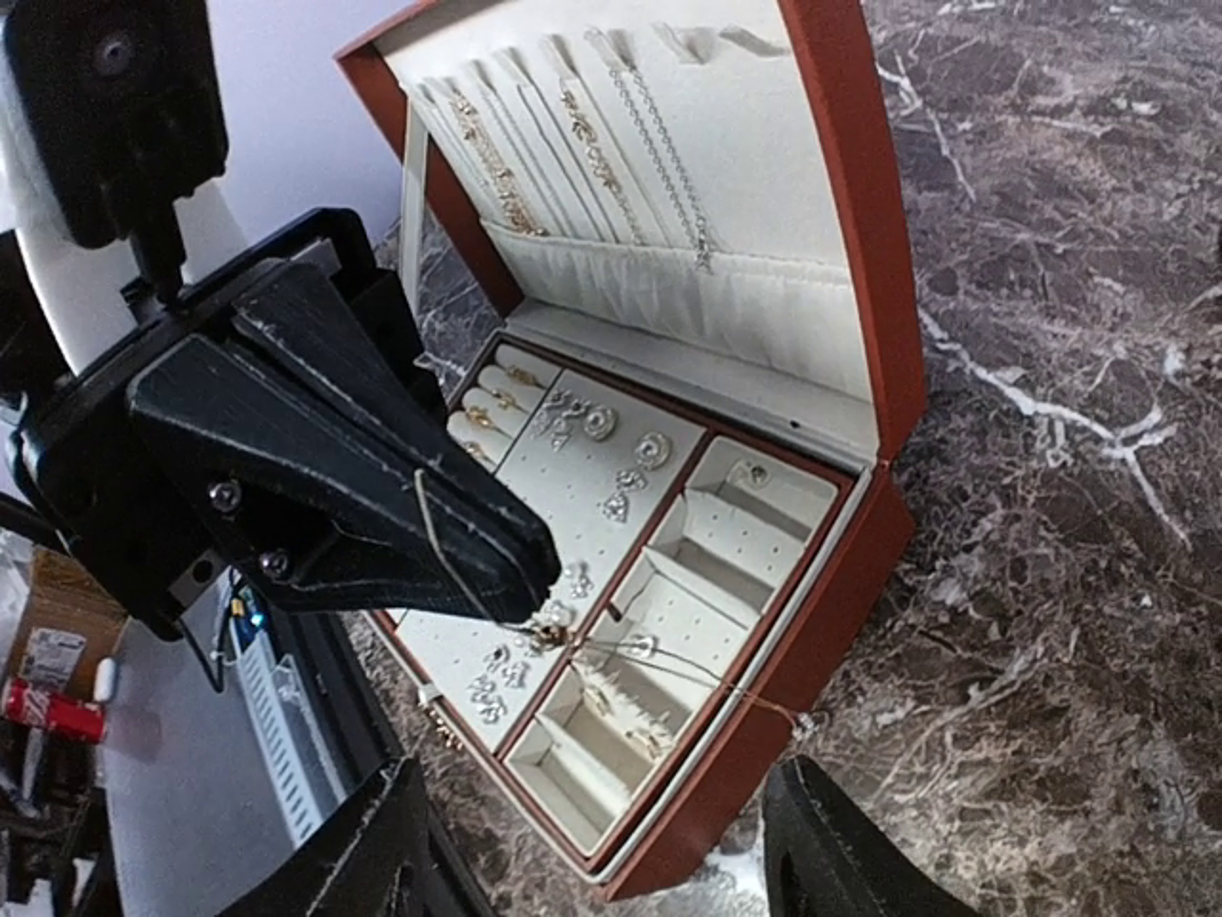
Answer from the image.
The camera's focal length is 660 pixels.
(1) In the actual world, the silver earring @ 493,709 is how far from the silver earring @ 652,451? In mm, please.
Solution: Approximately 116 mm
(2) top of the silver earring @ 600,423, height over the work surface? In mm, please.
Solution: Approximately 62 mm
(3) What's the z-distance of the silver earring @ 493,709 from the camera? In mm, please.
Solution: Approximately 237 mm
